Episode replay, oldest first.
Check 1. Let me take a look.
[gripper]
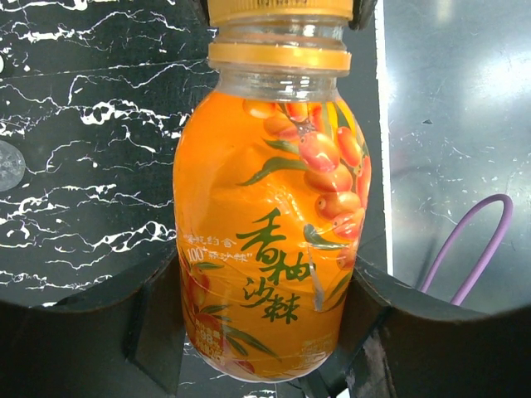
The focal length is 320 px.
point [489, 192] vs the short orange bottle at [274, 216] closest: short orange bottle at [274, 216]
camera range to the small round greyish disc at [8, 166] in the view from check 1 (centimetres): 39.4
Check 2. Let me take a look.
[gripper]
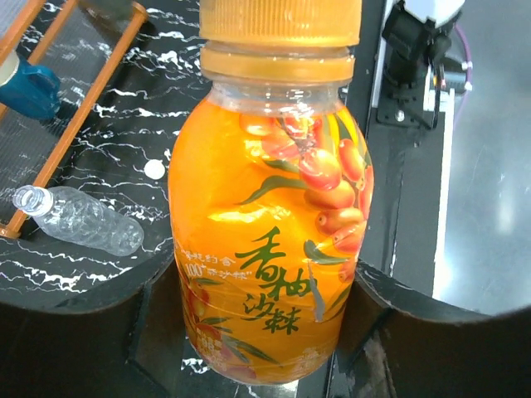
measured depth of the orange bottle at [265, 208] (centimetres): 8.0
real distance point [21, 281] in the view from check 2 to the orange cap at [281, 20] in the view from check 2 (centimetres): 64.8
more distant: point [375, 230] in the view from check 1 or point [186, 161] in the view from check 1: point [375, 230] in the view from check 1
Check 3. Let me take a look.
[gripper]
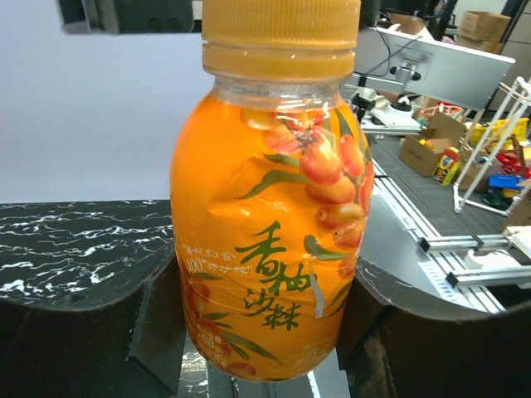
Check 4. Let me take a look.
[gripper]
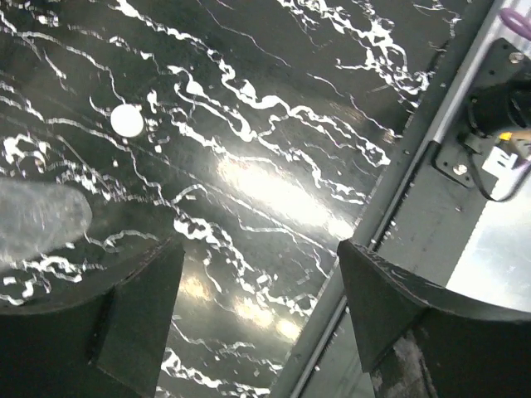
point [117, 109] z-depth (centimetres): 35.1
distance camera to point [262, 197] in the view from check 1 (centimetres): 8.4
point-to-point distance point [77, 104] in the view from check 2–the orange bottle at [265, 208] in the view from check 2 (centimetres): 68.2
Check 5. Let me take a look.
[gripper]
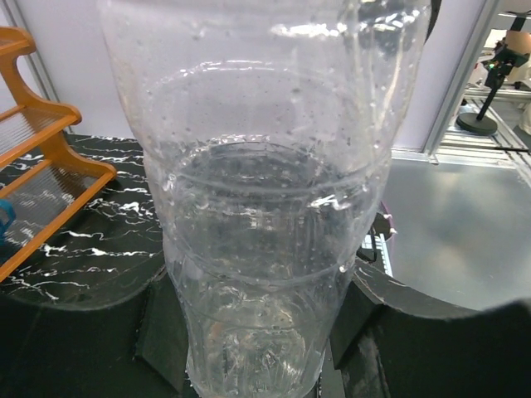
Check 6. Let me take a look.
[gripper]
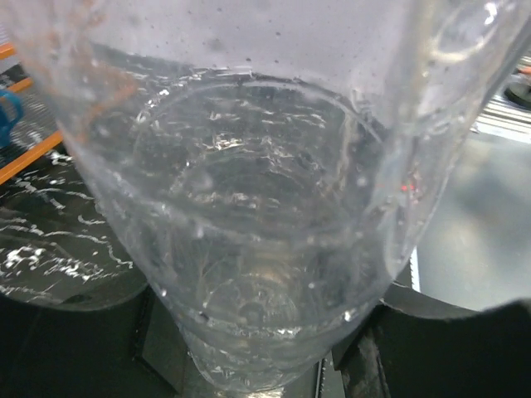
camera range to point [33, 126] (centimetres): 59.1
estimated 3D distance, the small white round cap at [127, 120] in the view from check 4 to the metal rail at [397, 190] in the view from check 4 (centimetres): 34.5
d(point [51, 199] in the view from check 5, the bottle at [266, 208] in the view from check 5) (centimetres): 76.3
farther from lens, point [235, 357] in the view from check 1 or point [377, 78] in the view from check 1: point [377, 78] in the view from check 1
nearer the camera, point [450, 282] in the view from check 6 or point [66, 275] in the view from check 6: point [66, 275] in the view from check 6
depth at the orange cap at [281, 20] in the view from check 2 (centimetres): 6.7
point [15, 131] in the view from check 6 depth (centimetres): 57.7
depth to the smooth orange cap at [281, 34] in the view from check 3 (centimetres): 6.8
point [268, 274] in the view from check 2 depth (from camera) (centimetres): 8.5
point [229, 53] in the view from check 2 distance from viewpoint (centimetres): 7.4
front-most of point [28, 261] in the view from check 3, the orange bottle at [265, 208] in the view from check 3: orange bottle at [265, 208] in the view from check 3
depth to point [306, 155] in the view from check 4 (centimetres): 39.8
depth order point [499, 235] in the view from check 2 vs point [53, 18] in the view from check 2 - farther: point [53, 18] in the view from check 2
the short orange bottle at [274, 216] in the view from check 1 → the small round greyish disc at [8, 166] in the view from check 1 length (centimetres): 44.8
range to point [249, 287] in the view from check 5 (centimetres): 9.3
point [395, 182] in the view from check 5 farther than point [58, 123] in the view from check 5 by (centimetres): 14.5
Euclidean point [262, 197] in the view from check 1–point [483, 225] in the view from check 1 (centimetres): 43.8
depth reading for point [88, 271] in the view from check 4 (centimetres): 35.6
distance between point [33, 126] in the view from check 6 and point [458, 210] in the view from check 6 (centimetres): 79.8
